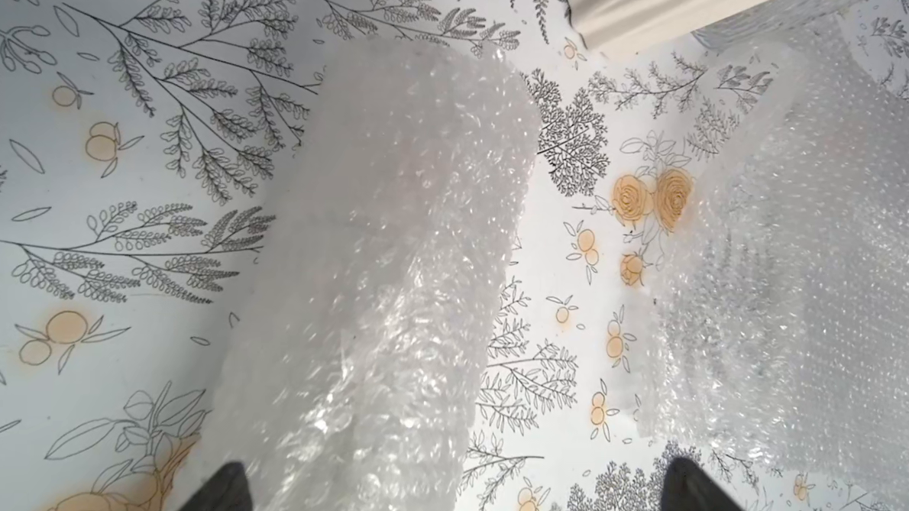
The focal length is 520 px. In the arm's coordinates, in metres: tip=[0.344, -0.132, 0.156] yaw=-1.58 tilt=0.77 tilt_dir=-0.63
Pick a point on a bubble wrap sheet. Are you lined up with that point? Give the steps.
Bubble wrap sheet: pixel (842, 272)
Going straight down, the gripper lands at: (342, 404)
Gap right in the picture ≈ 0.432 m
Gap up in the picture ≈ 0.032 m
Picture right, in the arm's axes = (cos(yaw), sin(yaw)) = (cos(-1.58), sin(-1.58)) = (-0.009, -1.000)
Picture up, in the arm's axes = (-sin(yaw), cos(yaw)) = (1.000, -0.009)
Move = gap right * picture right + gap up * picture up = 0.432 * (-0.009, -1.000) + 0.032 * (1.000, -0.009) = (0.028, -0.432) m
Target = tip + move = (0.344, -0.132) + (0.028, -0.432) = (0.372, -0.564) m
Distance to move = sqrt(0.028^2 + (-0.432)^2) = 0.433 m
Lined up (within 0.02 m)? 0.433 >= 0.02, so no
